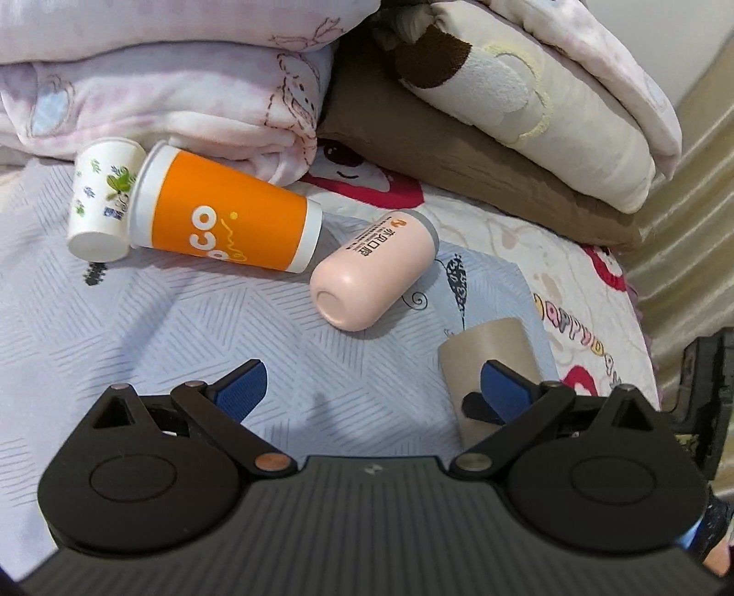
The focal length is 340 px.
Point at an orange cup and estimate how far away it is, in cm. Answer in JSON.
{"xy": [225, 215], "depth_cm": 20.8}
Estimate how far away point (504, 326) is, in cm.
25.2
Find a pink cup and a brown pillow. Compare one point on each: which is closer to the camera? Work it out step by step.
Pink cup: at (371, 271), depth: about 24.0 cm
Brown pillow: at (458, 151), depth: about 40.1 cm
Depths: 24.0 < 40.1
Closer to the camera: pink cup
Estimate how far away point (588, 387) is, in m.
0.396
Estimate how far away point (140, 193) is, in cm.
17.5
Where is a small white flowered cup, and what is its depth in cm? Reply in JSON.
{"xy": [103, 201], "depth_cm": 17.9}
